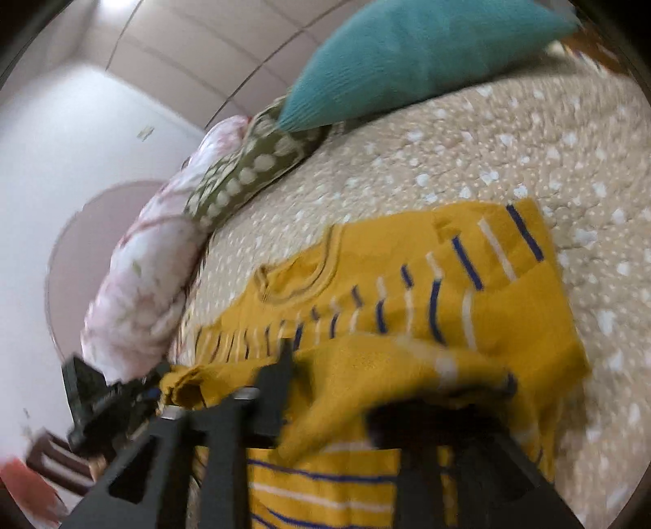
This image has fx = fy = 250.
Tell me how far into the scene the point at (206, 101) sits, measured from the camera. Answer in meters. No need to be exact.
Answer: Estimated at 1.52 meters.
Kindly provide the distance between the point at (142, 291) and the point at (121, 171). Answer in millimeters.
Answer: They're about 1414 millimeters apart.
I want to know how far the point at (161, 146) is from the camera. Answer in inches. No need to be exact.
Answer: Somewhere near 58 inches.
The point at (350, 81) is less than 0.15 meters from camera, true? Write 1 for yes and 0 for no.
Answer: 0
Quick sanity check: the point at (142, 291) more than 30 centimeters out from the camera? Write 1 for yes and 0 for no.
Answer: 1
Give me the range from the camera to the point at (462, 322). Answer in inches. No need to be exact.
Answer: The depth is 4 inches.
